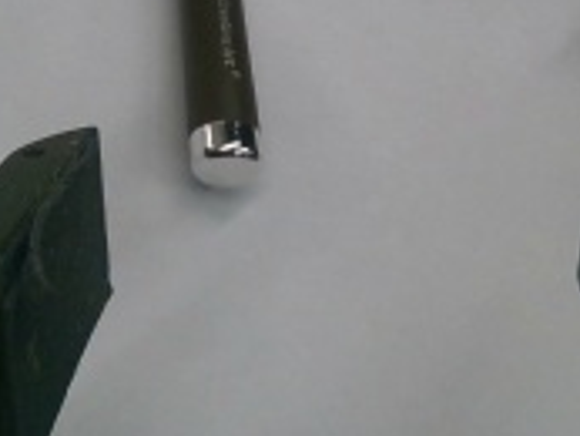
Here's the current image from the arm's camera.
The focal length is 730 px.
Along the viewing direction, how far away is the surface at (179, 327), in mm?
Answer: 180 millimeters.
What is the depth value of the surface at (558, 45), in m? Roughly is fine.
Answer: 0.29 meters.
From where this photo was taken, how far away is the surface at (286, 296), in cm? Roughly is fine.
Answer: 20 centimeters.
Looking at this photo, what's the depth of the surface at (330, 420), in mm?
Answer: 186 millimeters.
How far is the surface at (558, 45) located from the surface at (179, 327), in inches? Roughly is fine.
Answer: 8 inches.
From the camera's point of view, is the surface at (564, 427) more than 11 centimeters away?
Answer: Yes.
